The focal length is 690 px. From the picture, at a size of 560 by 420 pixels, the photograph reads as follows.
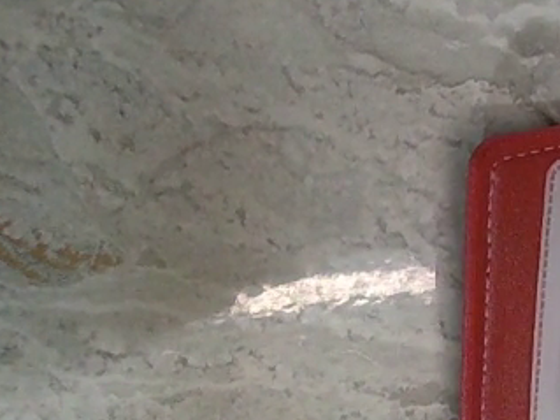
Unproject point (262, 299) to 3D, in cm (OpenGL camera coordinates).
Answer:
(-0.3, -1.5, -11.6)

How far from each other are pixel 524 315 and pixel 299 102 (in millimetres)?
61

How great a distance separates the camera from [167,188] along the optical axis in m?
0.106

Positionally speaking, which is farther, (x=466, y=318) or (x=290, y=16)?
(x=466, y=318)

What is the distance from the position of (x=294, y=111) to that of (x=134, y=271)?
1.36 inches

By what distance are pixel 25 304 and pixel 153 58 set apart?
4.1 centimetres

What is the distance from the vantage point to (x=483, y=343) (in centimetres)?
12.8

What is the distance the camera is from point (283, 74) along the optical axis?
10.4cm

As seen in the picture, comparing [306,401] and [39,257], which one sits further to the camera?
[306,401]

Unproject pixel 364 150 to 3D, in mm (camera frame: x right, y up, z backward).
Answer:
(14, 10, -111)

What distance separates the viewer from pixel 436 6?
10.6cm

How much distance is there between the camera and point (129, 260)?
0.354ft

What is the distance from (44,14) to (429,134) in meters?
0.060

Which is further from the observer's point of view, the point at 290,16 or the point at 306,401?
the point at 306,401

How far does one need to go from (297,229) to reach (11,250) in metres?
0.042

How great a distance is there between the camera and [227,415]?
0.122 meters

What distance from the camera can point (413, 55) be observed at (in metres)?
0.108

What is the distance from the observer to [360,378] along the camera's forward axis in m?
0.127

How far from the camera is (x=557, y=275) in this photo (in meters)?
0.127

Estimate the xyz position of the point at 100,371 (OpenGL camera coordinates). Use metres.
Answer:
(-0.028, -0.025, -0.113)
